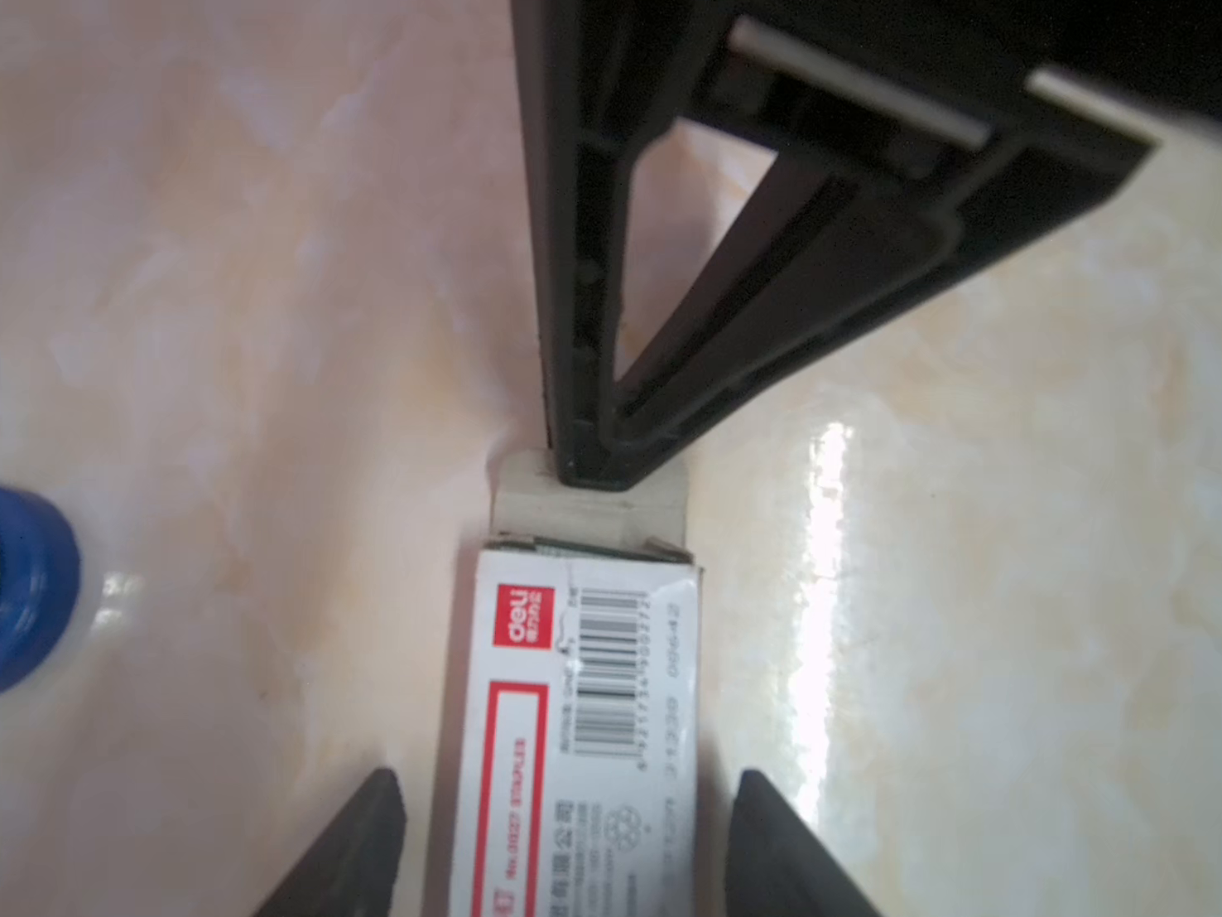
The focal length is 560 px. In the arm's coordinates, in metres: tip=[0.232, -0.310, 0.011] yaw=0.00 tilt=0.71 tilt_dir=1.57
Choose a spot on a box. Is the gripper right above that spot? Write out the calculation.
Box: pixel (592, 675)
Spot straight below the gripper: (560, 804)
Error right in the image ≈ 0.005 m
Error up in the image ≈ 0.019 m
Image right, in the arm's axes = (cos(yaw), sin(yaw)) = (cos(0.00), sin(0.00)) = (1.000, 0.000)
Image up, in the arm's axes = (-sin(yaw), cos(yaw)) = (0.000, 1.000)
Move = error right · image right + error up · image up = 0.005 · (1.000, 0.000) + 0.019 · (0.000, 1.000) = (0.005, 0.019) m
New position = tip + move = (0.232, -0.310) + (0.005, 0.019) = (0.237, -0.291) m
Length of the move = √(0.005² + 0.019²) = 0.01965 m
Lined up (within 0.02 m)? 0.01965 < 0.02, so yes
